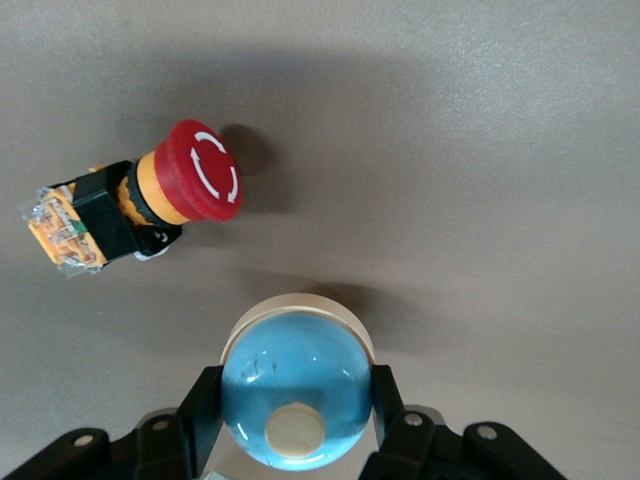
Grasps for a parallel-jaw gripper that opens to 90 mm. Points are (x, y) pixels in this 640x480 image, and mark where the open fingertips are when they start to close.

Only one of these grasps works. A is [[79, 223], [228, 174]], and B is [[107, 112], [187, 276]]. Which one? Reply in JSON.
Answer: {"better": "B", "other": "too_narrow"}

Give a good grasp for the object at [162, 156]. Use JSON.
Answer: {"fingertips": [[107, 128], [186, 263]]}

